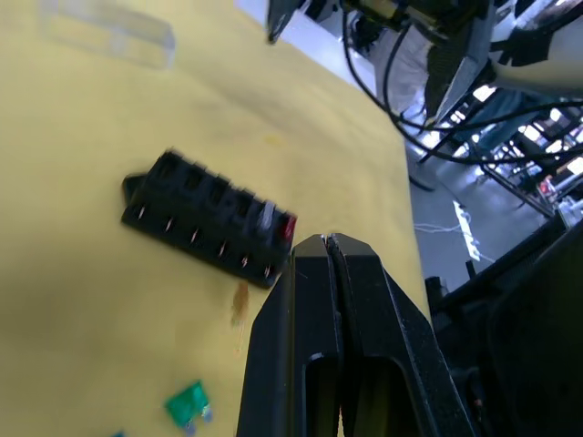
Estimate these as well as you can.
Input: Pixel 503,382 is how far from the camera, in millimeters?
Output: 290 mm
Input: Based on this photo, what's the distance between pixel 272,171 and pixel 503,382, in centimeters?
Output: 25.6 cm
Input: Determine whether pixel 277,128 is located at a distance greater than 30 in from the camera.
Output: no
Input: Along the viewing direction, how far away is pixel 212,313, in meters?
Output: 0.189 m
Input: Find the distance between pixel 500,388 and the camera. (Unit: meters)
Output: 0.291 m
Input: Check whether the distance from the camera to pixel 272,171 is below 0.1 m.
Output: no
